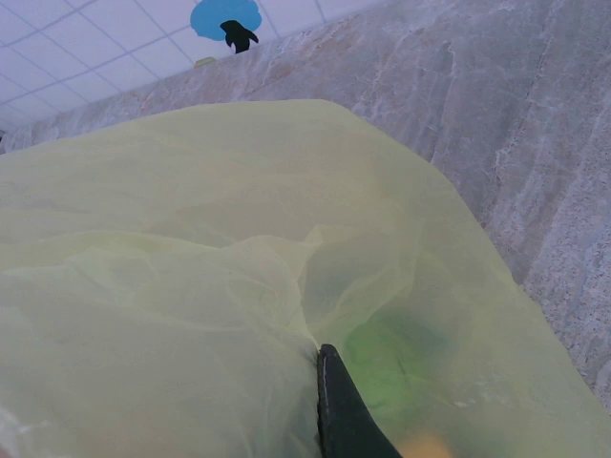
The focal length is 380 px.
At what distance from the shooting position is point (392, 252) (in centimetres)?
25.4

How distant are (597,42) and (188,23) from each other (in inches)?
15.99

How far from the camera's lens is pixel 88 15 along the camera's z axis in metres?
0.438

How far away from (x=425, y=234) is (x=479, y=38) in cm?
17.9

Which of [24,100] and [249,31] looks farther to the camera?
[24,100]

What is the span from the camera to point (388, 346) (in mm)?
238

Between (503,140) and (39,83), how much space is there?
642mm

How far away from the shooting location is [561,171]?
24.9cm

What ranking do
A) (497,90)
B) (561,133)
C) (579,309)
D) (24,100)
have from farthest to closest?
1. (24,100)
2. (497,90)
3. (561,133)
4. (579,309)

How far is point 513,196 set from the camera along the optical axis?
0.258 metres

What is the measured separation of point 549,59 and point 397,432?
0.285m

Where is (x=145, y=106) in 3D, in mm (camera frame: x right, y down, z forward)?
(-218, -165, 496)

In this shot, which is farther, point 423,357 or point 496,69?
point 496,69

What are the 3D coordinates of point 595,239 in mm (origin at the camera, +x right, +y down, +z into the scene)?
(177, 6, 229)

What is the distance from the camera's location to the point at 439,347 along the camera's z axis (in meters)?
0.231

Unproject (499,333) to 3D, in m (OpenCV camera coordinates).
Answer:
(0.115, 0.063, 0.224)

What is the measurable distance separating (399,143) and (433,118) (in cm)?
3.3

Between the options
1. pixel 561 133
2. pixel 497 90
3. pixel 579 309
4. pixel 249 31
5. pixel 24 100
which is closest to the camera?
pixel 579 309

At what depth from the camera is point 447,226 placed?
266 mm

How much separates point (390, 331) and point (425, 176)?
0.122 meters

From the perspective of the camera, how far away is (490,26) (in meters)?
0.307

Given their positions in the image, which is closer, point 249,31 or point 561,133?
point 561,133

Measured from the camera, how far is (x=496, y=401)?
0.695 feet
